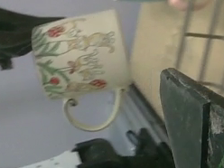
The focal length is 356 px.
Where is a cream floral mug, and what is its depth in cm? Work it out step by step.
Position in the image: (82, 55)
Edges: (41, 83), (129, 64)
Size in the image = √((129 − 41)² + (83 − 64)²) = 90 px
Real size ≈ 10.8 cm
Depth = focal length × real size ÷ size in the image = 356 × 10.8 ÷ 90 = 42.7 cm
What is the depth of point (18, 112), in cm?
85.6
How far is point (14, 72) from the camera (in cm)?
82.2
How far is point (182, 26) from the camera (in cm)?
60.0
